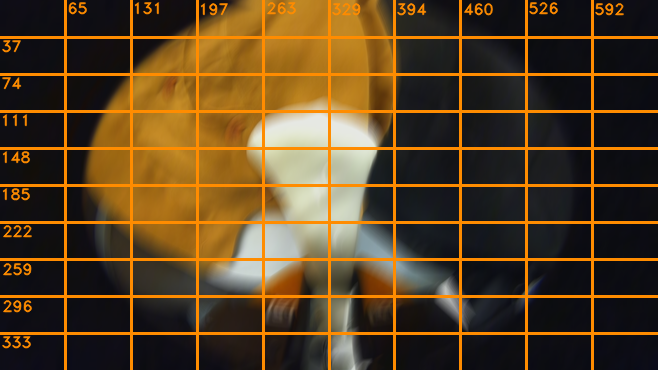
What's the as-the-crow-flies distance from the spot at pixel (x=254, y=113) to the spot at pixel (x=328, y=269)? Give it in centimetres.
14.6 cm

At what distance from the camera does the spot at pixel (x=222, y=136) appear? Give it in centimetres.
10.8 cm

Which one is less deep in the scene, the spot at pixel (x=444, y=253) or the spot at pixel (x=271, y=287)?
The spot at pixel (x=271, y=287)

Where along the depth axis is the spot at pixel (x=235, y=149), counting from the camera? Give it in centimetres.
12.0 cm

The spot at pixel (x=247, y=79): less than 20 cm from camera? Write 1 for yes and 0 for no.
1

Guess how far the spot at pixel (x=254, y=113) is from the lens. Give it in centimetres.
10.9 cm

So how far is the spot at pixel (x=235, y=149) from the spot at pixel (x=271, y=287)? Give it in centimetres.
12.4 cm

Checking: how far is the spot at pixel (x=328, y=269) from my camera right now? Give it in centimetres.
10.8 cm

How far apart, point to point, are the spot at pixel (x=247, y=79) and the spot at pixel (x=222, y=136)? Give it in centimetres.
5.6 cm

